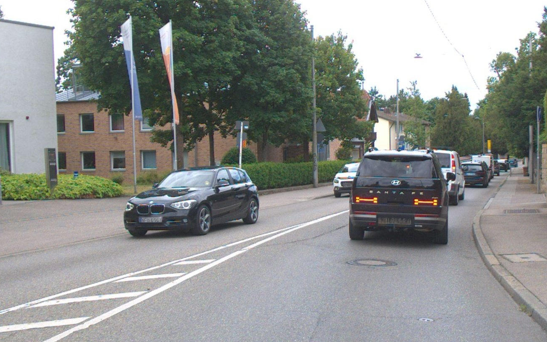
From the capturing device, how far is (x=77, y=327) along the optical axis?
639 centimetres

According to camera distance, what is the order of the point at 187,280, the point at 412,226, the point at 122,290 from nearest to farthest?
the point at 122,290 < the point at 187,280 < the point at 412,226

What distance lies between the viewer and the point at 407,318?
275 inches

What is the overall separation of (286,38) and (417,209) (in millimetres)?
25212

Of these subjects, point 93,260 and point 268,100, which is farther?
point 268,100

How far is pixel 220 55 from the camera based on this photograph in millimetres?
33038

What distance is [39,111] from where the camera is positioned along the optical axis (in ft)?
105

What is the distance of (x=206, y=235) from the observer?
1434 centimetres

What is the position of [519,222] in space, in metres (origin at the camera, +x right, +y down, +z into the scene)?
(5.69, 1.12, 15.47)

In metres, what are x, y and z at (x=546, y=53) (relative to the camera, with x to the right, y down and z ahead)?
(14.63, -6.02, 35.73)

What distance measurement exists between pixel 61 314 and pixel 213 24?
2740cm

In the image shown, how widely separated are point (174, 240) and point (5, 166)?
20.4m

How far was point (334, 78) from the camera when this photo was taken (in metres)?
49.1

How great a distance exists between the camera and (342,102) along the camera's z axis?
49120 mm

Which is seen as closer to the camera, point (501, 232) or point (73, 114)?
point (501, 232)

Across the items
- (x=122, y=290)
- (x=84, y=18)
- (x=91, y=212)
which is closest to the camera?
(x=122, y=290)

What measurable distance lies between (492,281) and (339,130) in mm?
41149

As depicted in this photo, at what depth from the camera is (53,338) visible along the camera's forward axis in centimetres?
608

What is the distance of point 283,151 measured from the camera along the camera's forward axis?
188ft

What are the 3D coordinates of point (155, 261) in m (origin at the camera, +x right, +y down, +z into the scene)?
(-1.81, 1.34, 10.56)

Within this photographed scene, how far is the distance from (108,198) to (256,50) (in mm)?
11845

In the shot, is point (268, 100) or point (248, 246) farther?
point (268, 100)

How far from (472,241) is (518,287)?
539 centimetres
